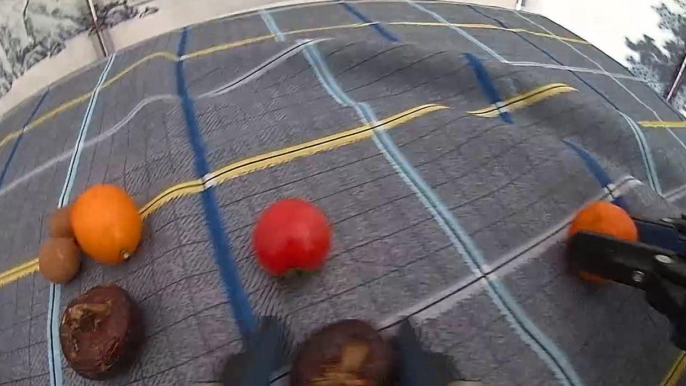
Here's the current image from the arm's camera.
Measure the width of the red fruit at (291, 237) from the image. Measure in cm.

My estimate is 3.3 centimeters.

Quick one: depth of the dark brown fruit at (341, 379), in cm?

Close to 9.7 centimeters.

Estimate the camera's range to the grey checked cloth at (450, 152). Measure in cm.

Around 19.4 centimeters.

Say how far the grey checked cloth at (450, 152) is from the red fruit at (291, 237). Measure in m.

Approximately 0.118 meters.

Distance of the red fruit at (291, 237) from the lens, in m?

I'd say 0.132 meters.

